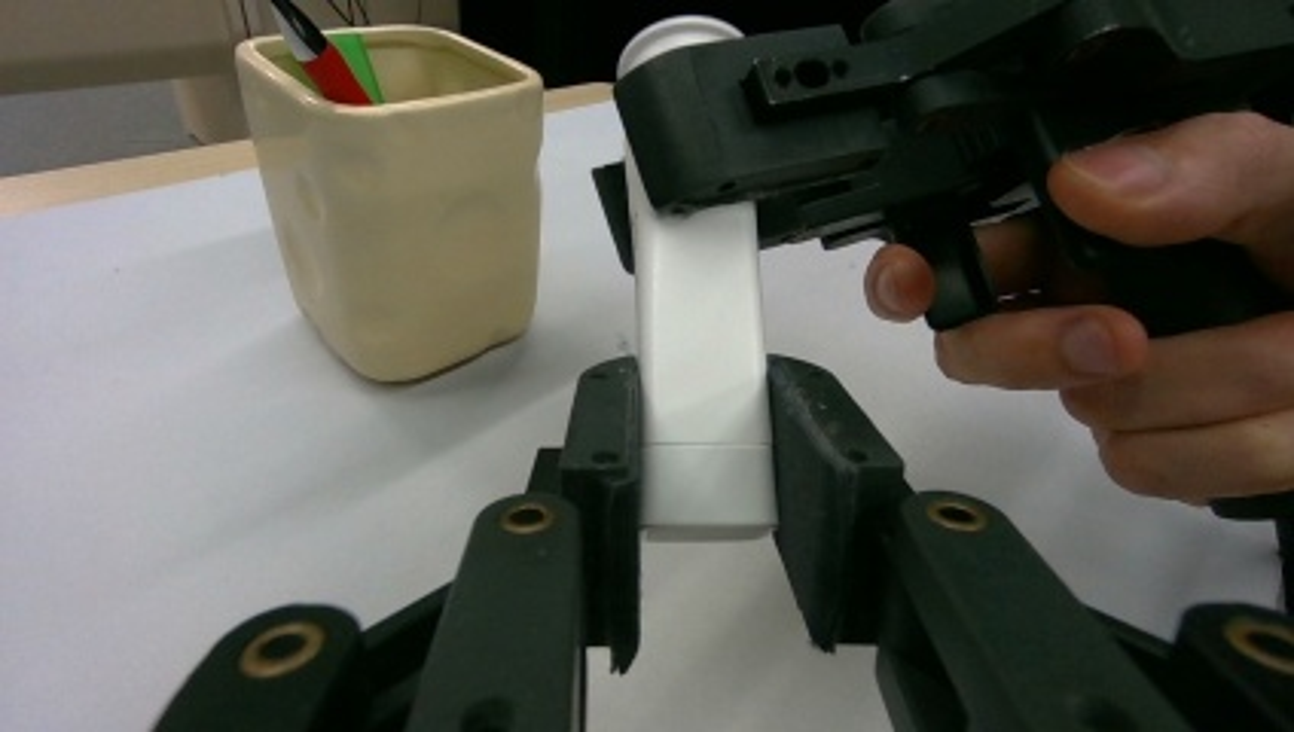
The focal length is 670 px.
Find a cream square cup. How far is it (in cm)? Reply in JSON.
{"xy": [401, 178], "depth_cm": 20.4}
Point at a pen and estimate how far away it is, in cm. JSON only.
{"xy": [321, 59], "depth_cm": 21.8}
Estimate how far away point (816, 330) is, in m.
0.340
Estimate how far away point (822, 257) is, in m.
0.401
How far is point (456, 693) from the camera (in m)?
0.046
